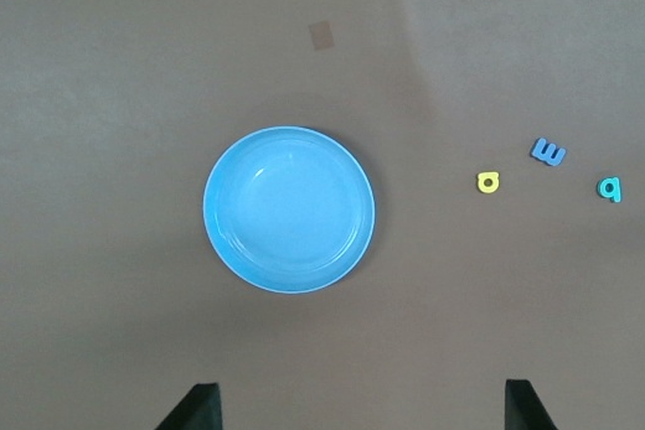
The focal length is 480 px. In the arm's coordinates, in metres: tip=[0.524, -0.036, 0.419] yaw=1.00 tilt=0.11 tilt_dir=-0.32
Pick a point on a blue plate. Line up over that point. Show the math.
Blue plate: pixel (288, 193)
Spot straight below the gripper: (377, 191)
Offset right in the picture ≈ -0.105 m
Offset up in the picture ≈ 0.001 m
Picture right, in the arm's axes = (cos(yaw), sin(yaw)) = (cos(1.00), sin(1.00)) = (0.540, 0.841)
Picture up, in the arm's axes = (-sin(yaw), cos(yaw)) = (-0.841, 0.540)
Move = offset right × picture right + offset up × picture up = -0.105 × (0.540, 0.841) + 0.001 × (-0.841, 0.540) = (-0.058, -0.088) m
New position = tip + move = (0.524, -0.036) + (-0.058, -0.088) = (0.466, -0.124) m
Distance to move = √((-0.058)² + (-0.088)²) = 0.105 m
Already lined up (within 0.02 m)? 0.105 ≥ 0.02, so no
